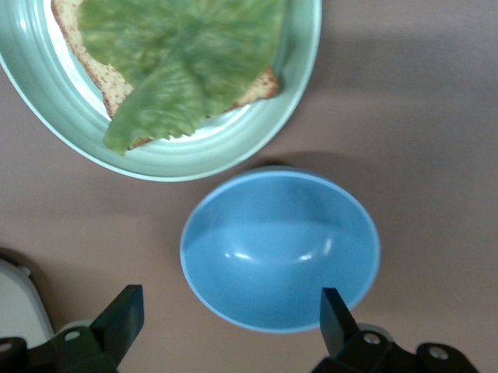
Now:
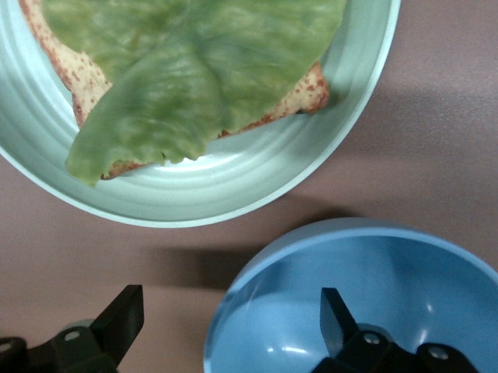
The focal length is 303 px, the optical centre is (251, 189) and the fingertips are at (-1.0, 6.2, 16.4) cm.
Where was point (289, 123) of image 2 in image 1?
[255, 104]
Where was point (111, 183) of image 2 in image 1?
[133, 152]
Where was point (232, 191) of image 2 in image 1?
[217, 154]
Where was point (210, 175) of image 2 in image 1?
[201, 143]
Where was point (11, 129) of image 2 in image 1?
[59, 116]
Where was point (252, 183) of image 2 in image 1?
[230, 148]
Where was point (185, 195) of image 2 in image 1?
[185, 158]
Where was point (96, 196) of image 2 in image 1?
[124, 162]
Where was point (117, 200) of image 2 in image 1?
[139, 164]
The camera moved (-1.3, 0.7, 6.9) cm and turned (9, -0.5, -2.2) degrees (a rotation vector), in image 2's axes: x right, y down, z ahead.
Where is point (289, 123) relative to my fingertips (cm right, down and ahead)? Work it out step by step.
In image 1: (255, 104)
Lens distortion: small
Without the rotation = (255, 104) rotated by (-9, 0.5, 2.2) degrees = (260, 154)
Disparity in y = 154 - 123 = 31 px
Pixels from centre = 154 - 189 = -35 px
Depth = (focal length * move down - pixels from centre * move ahead) / disparity = (303 * 0.7 - (-35) * 6.9) / 31 = (212.1 - (-241.5)) / 31 = 453.6 / 31 = 14.6 cm
Right of the camera = (x - centre x) * depth / focal length = (289 - 251) * 14.6 / 303 = 1.8 cm
Down from the camera = (y - centre y) * depth / focal length = (123 - 189) * 14.6 / 303 = -3.2 cm
From the fingertips = (right, down, depth) - fingertips = (1.8, -3.2, 14.6) - (-1.0, 6.2, 16.4) = (2.8, -9.4, -1.8) cm
Would closing now pinch that exact spot? no
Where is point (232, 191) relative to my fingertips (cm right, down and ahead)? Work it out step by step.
In image 1: (217, 154)
Lens distortion: small
Without the rotation = (217, 154) rotated by (-9, 0.5, 2.2) degrees = (220, 201)
Disparity in x = 220 - 232 = -12 px
Pixels from centre = 220 - 251 = -31 px
Depth = (focal length * move right - pixels from centre * move ahead) / disparity = (303 * (-1.3) - (-31) * 6.9) / (-12) = (-393.9 - (-213.9)) / (-12) = -180 / (-12) = 15.0 cm
Right of the camera = (x - centre x) * depth / focal length = (232 - 251) * 15.0 / 303 = -0.9 cm
Down from the camera = (y - centre y) * depth / focal length = (191 - 189) * 15.0 / 303 = 0.1 cm
From the fingertips = (right, down, depth) - fingertips = (-0.9, 0.1, 15.0) - (-1.0, 6.2, 16.4) = (0.1, -6.1, -1.4) cm
Would closing now pinch that exact spot? no
